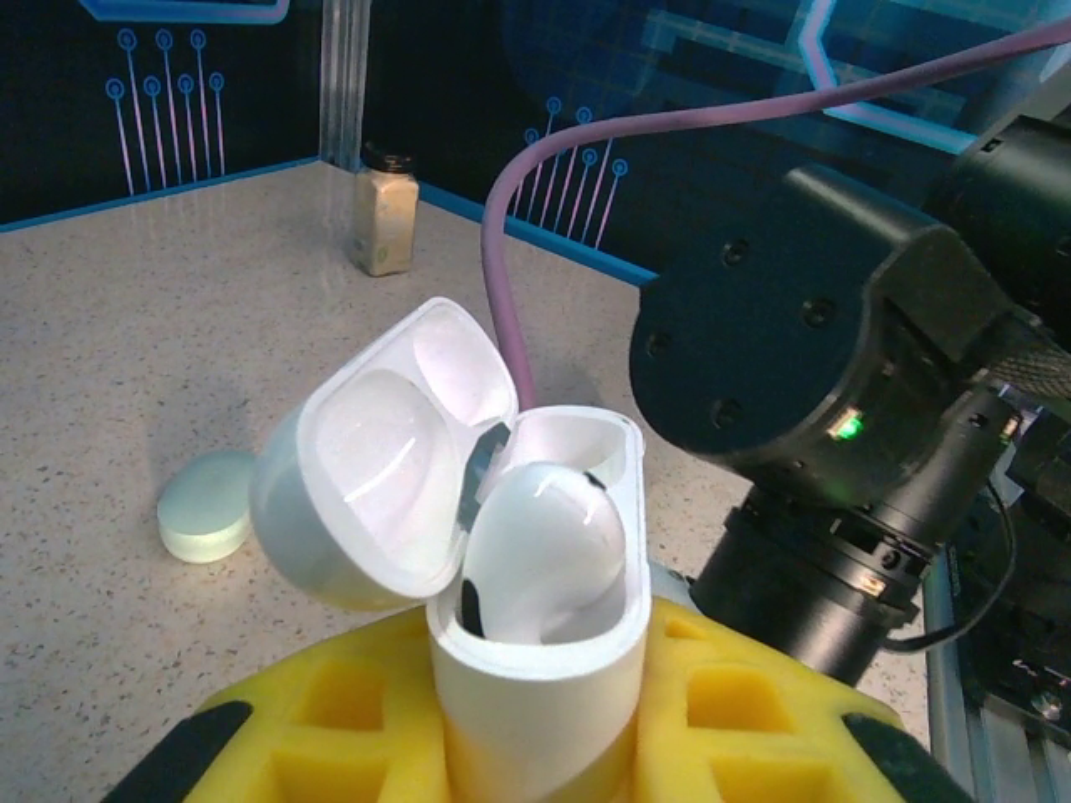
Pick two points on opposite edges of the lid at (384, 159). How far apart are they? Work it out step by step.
True size ≈ 4.2 cm
Opposite edges: (362, 152), (411, 168)
Size in the image = √((411 − 362)² + (168 − 152)²) = 52 px
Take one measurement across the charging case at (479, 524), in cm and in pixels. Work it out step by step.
True size ≈ 4.4 cm
Opposite edges: (347, 365), (633, 710)
Size in the image = √((633 − 347)² + (710 − 365)²) = 448 px
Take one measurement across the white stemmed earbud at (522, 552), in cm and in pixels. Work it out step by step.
True size ≈ 1.5 cm
Opposite edges: (467, 549), (622, 559)
Size in the image = √((622 − 467)² + (559 − 549)²) = 155 px
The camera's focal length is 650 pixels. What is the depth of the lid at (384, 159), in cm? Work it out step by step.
Depth = focal length × true size ÷ size in the image = 650 × 4.2 ÷ 52 = 52.5 cm
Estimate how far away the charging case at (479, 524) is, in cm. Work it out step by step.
Depth = focal length × true size ÷ size in the image = 650 × 4.4 ÷ 448 = 6.4 cm
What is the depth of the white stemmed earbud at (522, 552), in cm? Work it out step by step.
Depth = focal length × true size ÷ size in the image = 650 × 1.5 ÷ 155 = 6.3 cm
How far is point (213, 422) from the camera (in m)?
0.384
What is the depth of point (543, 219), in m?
0.779
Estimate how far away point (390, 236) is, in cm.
55.8
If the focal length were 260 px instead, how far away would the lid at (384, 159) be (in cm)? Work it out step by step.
Depth = focal length × true size ÷ size in the image = 260 × 4.2 ÷ 52 = 21.0 cm
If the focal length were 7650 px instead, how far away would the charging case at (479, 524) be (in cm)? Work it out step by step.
Depth = focal length × true size ÷ size in the image = 7650 × 4.4 ÷ 448 = 75.1 cm
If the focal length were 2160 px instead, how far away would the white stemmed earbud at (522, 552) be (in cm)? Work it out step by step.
Depth = focal length × true size ÷ size in the image = 2160 × 1.5 ÷ 155 = 20.9 cm
